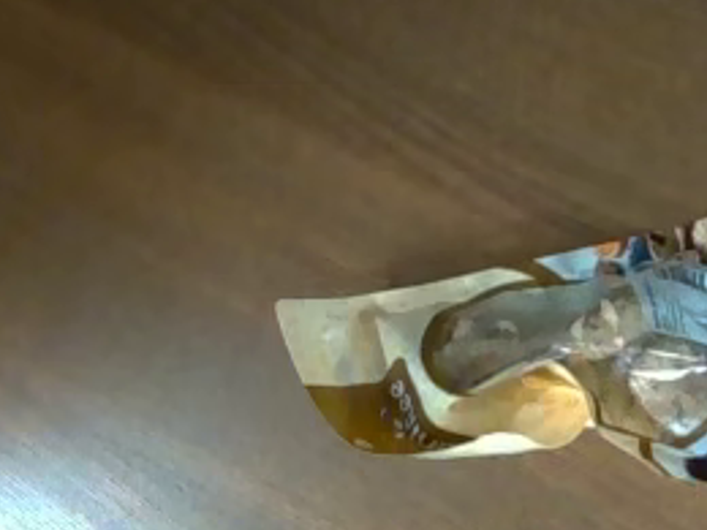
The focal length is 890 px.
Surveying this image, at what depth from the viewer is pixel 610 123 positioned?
1.382 ft

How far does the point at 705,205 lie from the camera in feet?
1.31

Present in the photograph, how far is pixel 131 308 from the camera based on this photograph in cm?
47.9

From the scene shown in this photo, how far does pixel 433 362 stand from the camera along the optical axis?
0.39 meters

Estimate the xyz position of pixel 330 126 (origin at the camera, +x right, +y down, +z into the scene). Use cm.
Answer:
(-1.1, -7.1, 46.5)

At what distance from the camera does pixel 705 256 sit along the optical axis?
0.39 metres

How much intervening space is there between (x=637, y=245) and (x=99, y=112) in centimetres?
30.2

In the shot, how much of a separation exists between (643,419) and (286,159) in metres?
0.23

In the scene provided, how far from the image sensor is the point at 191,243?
18.70 inches

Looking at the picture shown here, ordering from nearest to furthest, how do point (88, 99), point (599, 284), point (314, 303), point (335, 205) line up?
point (599, 284)
point (314, 303)
point (335, 205)
point (88, 99)

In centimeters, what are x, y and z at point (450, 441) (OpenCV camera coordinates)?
(4.0, 7.4, 36.2)

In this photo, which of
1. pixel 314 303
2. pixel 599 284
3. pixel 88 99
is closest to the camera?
pixel 599 284

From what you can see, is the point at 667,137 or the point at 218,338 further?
the point at 218,338

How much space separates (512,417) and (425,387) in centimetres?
4.4

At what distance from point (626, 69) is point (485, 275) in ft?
0.40

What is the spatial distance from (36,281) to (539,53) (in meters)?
0.30

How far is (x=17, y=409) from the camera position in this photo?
1.600ft

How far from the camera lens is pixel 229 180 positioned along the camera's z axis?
47.6 centimetres

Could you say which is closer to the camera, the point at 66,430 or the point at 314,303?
the point at 314,303

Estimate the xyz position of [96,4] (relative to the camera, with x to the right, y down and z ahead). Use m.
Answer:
(-0.147, -0.149, 0.523)

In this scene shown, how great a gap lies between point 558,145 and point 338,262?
0.12 metres

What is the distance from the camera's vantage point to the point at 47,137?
516 mm
